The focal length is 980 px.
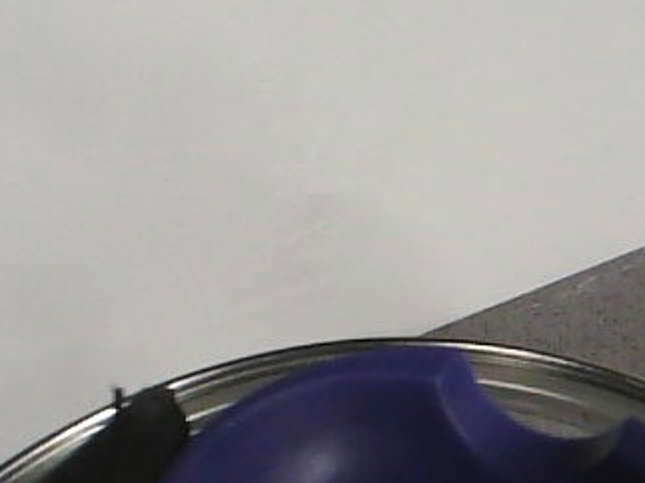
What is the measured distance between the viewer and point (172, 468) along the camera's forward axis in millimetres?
95

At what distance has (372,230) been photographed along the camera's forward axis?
1.507 feet

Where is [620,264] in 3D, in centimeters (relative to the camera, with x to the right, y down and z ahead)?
(17.0, 1.4, 54.7)

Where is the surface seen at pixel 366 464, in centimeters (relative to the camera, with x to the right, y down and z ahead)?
(0.4, 2.2, 9.7)

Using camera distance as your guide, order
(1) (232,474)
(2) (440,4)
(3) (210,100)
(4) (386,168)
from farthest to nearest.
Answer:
1. (4) (386,168)
2. (2) (440,4)
3. (3) (210,100)
4. (1) (232,474)

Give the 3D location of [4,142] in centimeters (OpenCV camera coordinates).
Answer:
(-11.0, -3.5, 35.9)

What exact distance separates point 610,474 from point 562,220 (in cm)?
44.2

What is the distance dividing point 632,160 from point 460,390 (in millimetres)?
457

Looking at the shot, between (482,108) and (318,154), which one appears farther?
(482,108)

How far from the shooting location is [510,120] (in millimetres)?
468

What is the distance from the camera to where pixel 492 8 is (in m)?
0.431

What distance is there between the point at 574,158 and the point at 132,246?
23.2 cm

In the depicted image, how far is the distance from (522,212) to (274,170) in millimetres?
150

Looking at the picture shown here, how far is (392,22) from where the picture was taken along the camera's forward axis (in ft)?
1.345

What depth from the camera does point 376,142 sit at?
1.431 ft

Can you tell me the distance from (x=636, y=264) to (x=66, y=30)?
342 mm

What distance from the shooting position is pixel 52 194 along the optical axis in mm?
377

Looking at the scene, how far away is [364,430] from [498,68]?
372 millimetres

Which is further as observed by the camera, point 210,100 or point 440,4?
point 440,4

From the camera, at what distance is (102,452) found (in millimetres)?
92

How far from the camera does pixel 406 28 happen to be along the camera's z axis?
1.361 ft

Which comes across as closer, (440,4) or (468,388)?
(468,388)

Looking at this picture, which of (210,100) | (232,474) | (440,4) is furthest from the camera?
(440,4)
